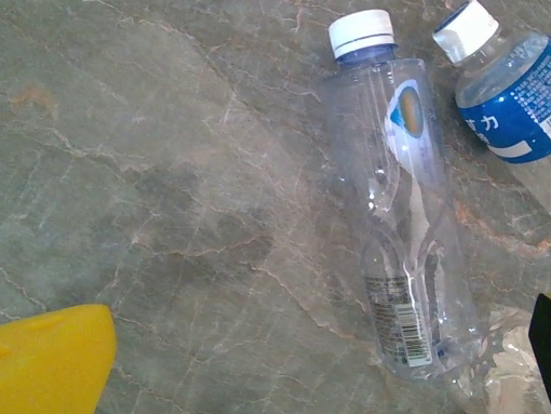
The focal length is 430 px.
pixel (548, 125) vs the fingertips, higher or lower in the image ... higher
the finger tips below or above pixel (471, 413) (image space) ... above
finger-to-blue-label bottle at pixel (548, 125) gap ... 18.3 centimetres
